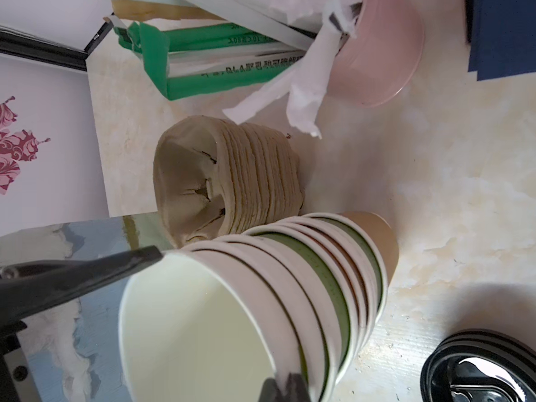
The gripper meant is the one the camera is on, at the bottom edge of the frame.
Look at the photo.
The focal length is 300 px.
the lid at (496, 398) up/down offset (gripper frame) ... Down by 12 cm.
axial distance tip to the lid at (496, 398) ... 9 cm.
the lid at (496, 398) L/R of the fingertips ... Right.
